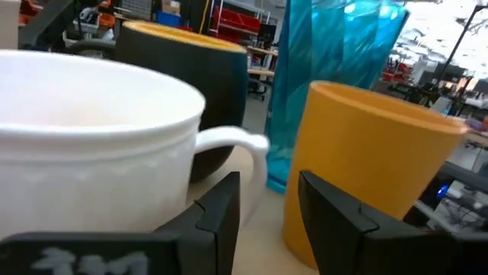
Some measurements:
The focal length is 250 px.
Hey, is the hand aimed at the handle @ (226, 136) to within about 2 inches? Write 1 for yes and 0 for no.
1
